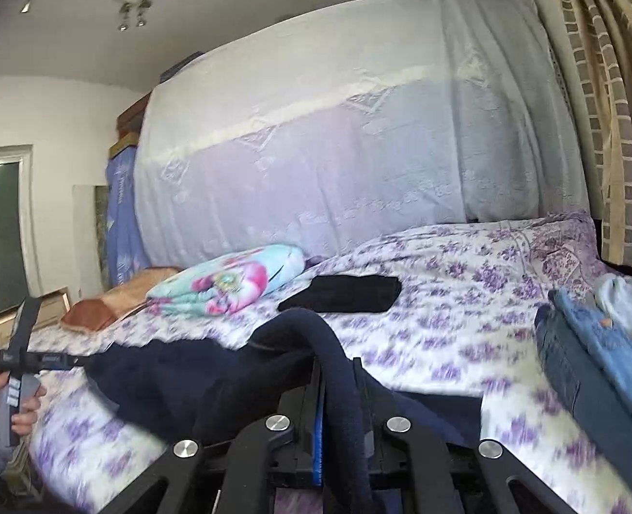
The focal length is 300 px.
<question>Estimate the distance between the camera and the spot at <151, 298>. Answer in cm. Roughly is fine. Leave out the unit.</question>
<answer>97</answer>
<question>Find the distance between the spot at <530, 337> and the camera. Answer in cm. Roughly is fine. Leave out the unit.</question>
<answer>39</answer>
<question>What distance separates the spot at <164, 334> from the camera, in cm? Roughly is fine. Leave out the unit.</question>
<answer>69</answer>
<question>Distance of the spot at <304, 99> from the lens, in cm? Roughly is fine. Leave out the unit.</question>
<answer>105</answer>
<question>Quick one: depth of the spot at <210, 123>, in cm? Roughly is fine. Leave out the unit.</question>
<answer>120</answer>
<question>Estimate the camera's range to the spot at <426, 319>. Answer in cm. Roughly is fine. Leave out the unit.</question>
<answer>56</answer>
<question>Can you tell how far the spot at <213, 213> is from the camera, in cm? Roughly is fine. Leave out the unit.</question>
<answer>125</answer>
